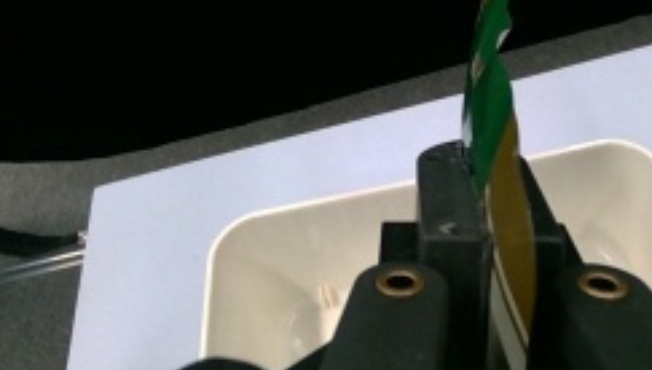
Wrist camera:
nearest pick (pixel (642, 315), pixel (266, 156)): pixel (642, 315)
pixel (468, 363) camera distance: 7.9 centimetres
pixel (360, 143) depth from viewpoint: 46.0 centimetres
